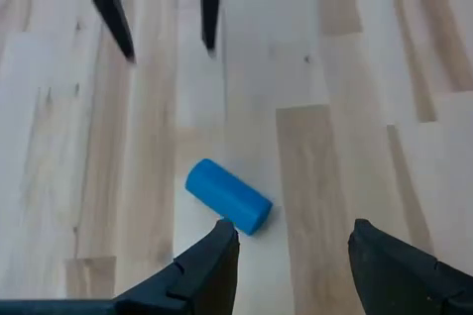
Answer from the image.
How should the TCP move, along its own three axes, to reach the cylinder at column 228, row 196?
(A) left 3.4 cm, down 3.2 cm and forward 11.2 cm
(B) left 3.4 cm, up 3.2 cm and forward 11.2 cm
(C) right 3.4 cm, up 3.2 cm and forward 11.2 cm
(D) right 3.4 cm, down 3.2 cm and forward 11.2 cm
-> (A)
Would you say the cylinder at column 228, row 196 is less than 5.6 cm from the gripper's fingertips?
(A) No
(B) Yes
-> (A)
